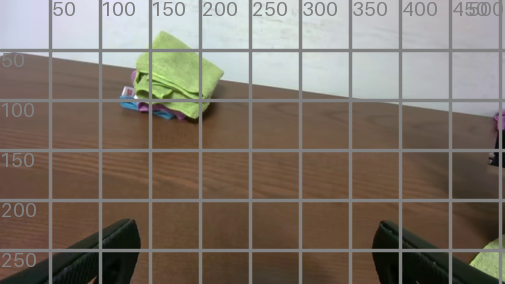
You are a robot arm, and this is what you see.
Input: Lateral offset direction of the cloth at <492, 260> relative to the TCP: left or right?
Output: Right
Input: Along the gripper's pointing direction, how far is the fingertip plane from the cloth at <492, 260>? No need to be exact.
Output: 13 cm
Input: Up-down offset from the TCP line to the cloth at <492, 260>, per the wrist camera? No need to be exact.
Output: Down: 18 cm
